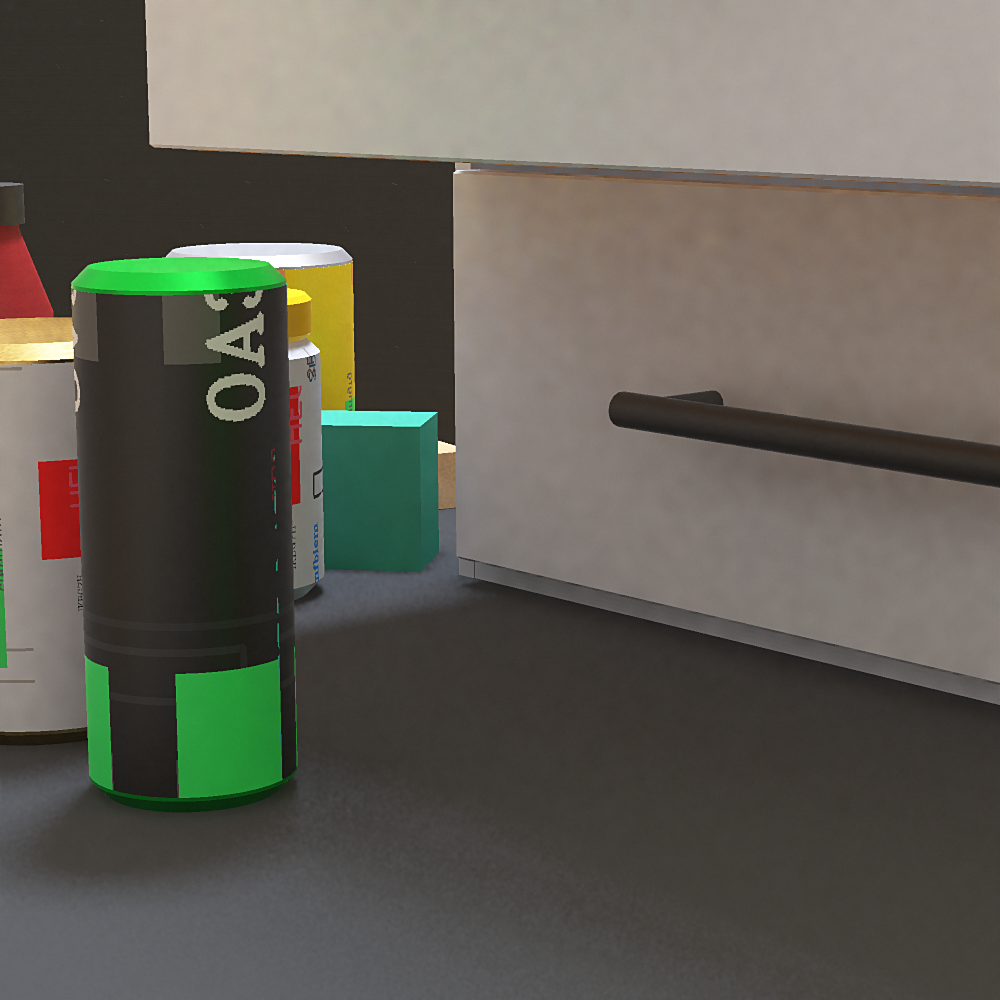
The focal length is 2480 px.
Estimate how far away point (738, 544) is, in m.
0.77
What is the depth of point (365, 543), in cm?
89.8
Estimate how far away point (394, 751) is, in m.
0.67
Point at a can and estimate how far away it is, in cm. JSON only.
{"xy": [186, 530], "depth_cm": 59.8}
